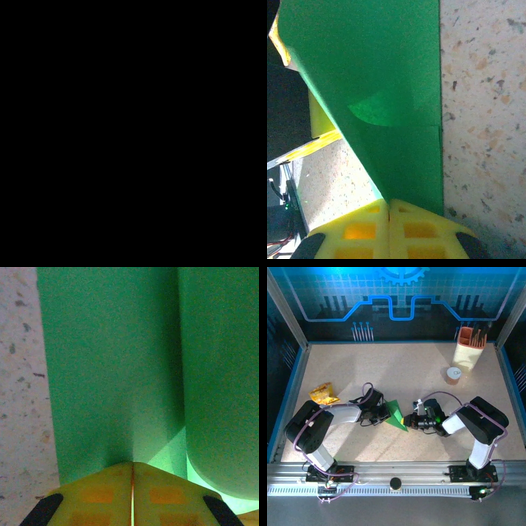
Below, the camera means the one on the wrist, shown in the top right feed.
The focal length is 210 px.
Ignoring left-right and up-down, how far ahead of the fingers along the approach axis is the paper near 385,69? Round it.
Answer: 3 centimeters.
